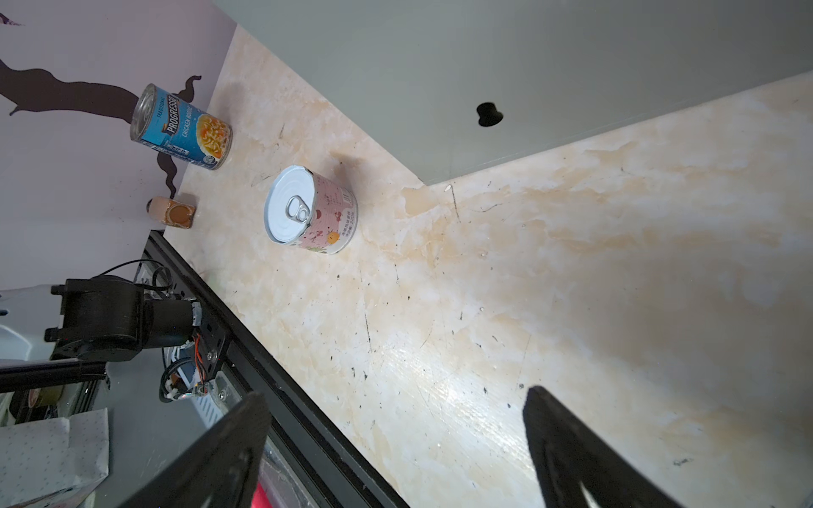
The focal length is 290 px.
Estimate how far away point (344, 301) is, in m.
0.296
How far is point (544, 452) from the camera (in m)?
0.084
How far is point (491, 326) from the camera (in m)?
0.214
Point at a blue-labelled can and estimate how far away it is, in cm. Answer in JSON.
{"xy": [170, 125], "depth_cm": 42.2}
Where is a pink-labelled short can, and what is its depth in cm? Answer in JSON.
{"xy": [311, 208], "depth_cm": 25.6}
